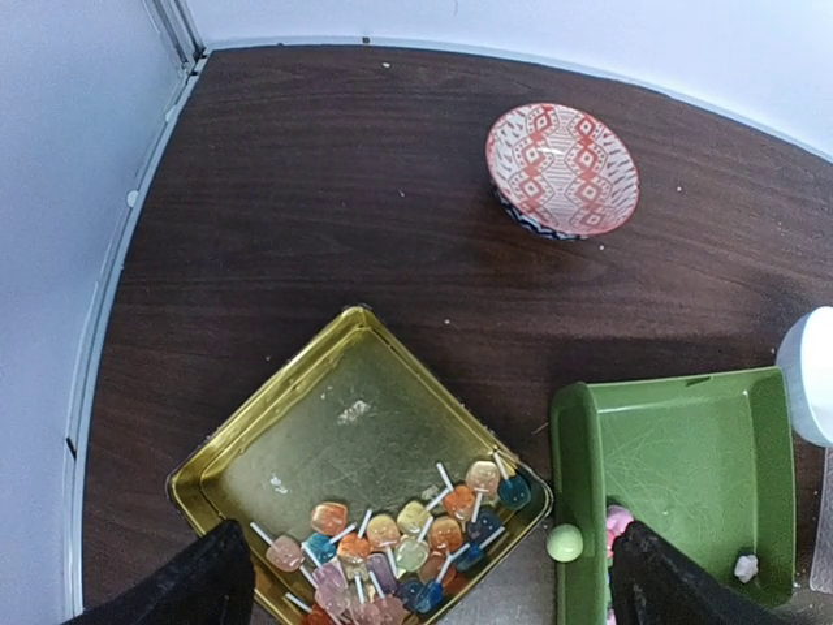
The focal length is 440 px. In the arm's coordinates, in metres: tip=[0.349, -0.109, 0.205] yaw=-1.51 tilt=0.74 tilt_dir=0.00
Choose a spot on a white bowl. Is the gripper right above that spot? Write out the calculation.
White bowl: pixel (805, 352)
Going straight down, the gripper lands at: (414, 497)
Error right in the picture ~ 0.300 m
Error up in the picture ~ 0.084 m
Picture right, in the arm's axes = (cos(yaw), sin(yaw)) = (cos(-1.51), sin(-1.51)) = (0.061, -0.998)
Picture up, in the arm's axes = (-sin(yaw), cos(yaw)) = (0.998, 0.061)
Move = error right * picture right + error up * picture up = 0.300 * (0.061, -0.998) + 0.084 * (0.998, 0.061) = (0.102, -0.294) m
Target = tip + move = (0.349, -0.109) + (0.102, -0.294) = (0.451, -0.403) m
Length of the move = sqrt(0.102**2 + (-0.294)**2) = 0.311 m
Lined up (within 0.02 m)? 0.311 >= 0.02, so no
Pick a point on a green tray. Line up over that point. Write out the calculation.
Green tray: pixel (693, 452)
Going straight down, the gripper lands at: (414, 497)
Error right in the picture ~ 0.217 m
Error up in the picture ~ 0.020 m
Picture right, in the arm's axes = (cos(yaw), sin(yaw)) = (cos(-1.51), sin(-1.51)) = (0.061, -0.998)
Picture up, in the arm's axes = (-sin(yaw), cos(yaw)) = (0.998, 0.061)
Move = error right * picture right + error up * picture up = 0.217 * (0.061, -0.998) + 0.020 * (0.998, 0.061) = (0.033, -0.215) m
Target = tip + move = (0.349, -0.109) + (0.033, -0.215) = (0.382, -0.324) m
Length of the move = sqrt(0.033**2 + (-0.215)**2) = 0.218 m
Lined up before the move (within 0.02 m)? 0.218 >= 0.02, so no
